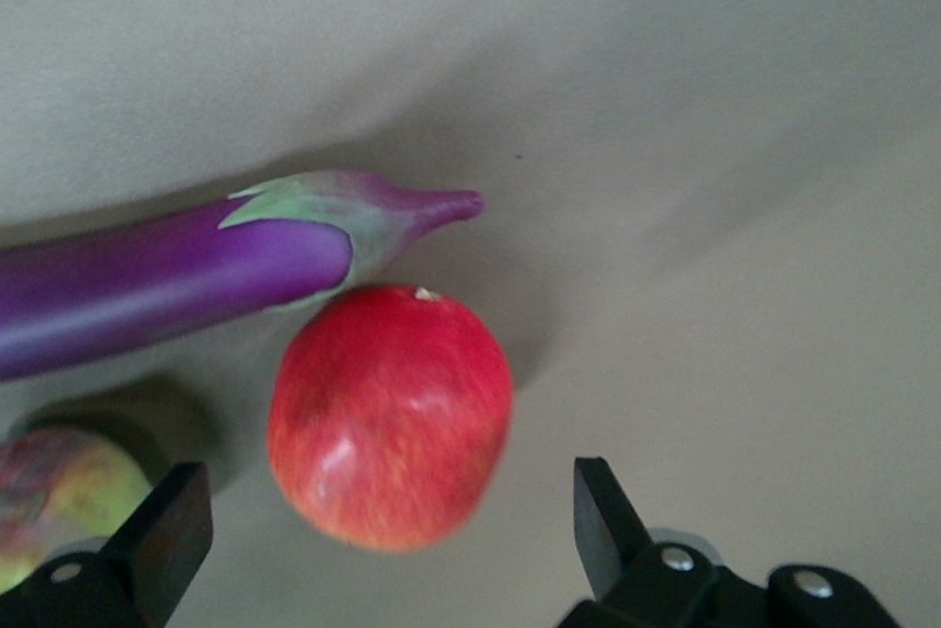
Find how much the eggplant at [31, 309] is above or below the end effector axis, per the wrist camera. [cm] Go 4.3 cm up.
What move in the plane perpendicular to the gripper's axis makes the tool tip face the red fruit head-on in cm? Jog 0.0 cm left and 1.9 cm up.
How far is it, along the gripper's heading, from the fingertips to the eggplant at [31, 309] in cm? Approx. 0.5 cm.
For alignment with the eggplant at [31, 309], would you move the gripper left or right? left
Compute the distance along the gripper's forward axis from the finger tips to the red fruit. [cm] About 0.6 cm along the axis.
